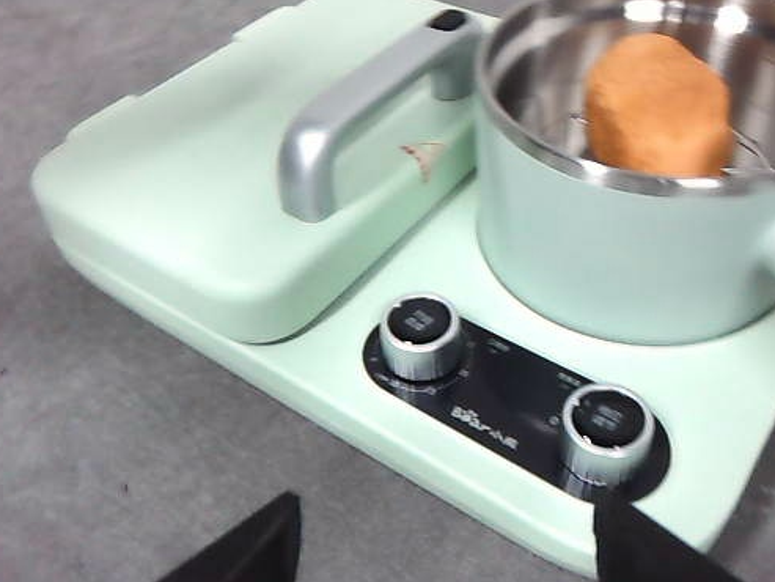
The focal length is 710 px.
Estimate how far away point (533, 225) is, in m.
0.281
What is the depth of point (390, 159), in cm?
33.1
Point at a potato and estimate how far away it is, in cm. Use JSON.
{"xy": [659, 101], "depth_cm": 27.7}
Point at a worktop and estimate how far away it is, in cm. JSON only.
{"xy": [71, 472], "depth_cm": 33.1}
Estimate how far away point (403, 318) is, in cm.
28.9
